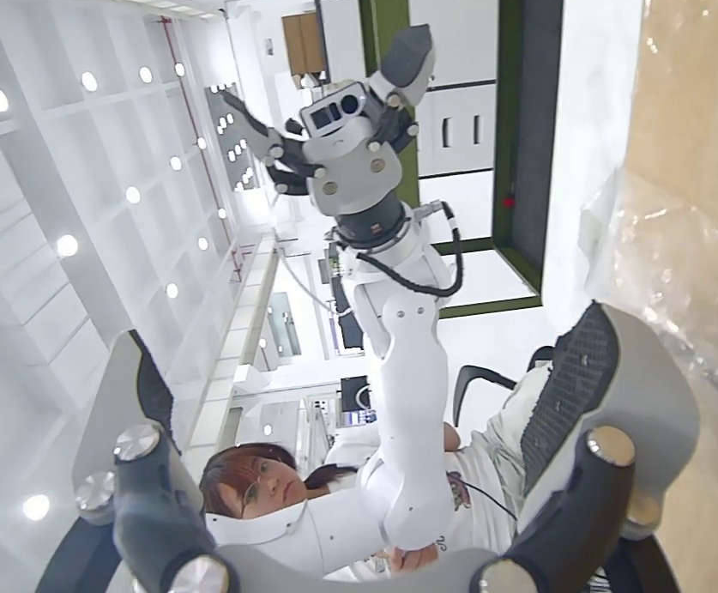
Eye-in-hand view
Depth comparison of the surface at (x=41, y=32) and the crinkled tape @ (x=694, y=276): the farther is the surface at (x=41, y=32).
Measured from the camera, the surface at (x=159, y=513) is 6.7cm away.
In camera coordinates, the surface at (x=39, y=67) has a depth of 414.6cm.
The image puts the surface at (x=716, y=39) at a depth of 8.5cm.
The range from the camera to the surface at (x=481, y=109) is 154.8cm.
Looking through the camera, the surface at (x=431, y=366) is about 40.9cm away.
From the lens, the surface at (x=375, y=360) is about 42.7cm away.
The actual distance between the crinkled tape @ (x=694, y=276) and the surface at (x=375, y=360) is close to 34.1cm.
